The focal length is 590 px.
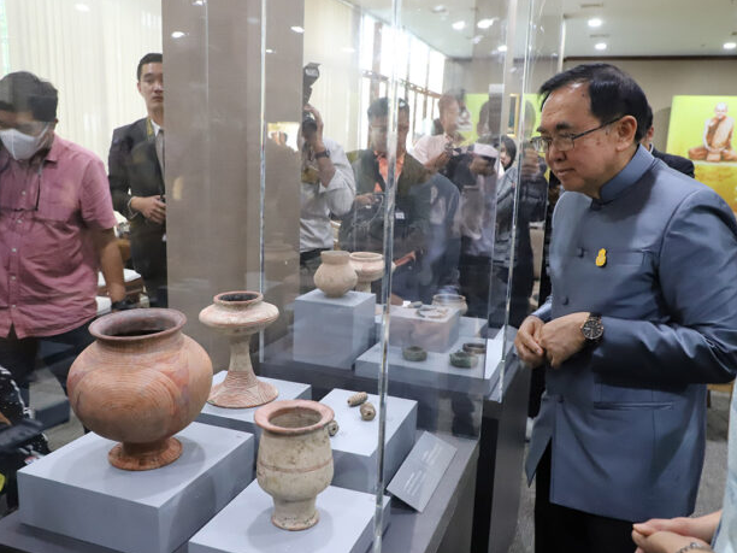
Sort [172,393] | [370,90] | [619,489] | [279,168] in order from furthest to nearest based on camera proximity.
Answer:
[279,168] → [370,90] → [619,489] → [172,393]

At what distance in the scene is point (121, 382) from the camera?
1.02m

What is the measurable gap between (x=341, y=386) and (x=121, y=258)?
0.79 meters

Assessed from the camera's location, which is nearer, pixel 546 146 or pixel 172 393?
pixel 172 393

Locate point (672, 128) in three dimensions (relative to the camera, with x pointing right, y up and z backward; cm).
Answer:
(446, 217, -856)

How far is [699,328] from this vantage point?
1.14 metres

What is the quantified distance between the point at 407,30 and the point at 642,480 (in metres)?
1.14

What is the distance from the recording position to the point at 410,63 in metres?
1.45

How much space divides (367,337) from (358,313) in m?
0.07

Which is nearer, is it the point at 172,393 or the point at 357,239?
the point at 172,393

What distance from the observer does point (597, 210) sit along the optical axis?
1.29m

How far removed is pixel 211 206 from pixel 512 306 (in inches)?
50.6

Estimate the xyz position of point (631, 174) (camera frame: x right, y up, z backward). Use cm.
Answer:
(55, 22, -123)

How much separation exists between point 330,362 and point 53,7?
3.93 feet

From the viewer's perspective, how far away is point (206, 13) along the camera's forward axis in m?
1.78

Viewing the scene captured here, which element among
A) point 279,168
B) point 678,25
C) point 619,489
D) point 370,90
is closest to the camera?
point 619,489

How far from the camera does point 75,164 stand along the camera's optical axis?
5.42ft

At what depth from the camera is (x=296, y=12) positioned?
1.79m

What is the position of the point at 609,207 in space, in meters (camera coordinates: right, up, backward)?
(0.52, 0.15, -1.26)

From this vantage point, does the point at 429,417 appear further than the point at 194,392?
Yes

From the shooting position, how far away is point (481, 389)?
1.71m

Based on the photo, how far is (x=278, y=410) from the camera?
3.53 ft

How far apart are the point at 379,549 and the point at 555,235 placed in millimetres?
830
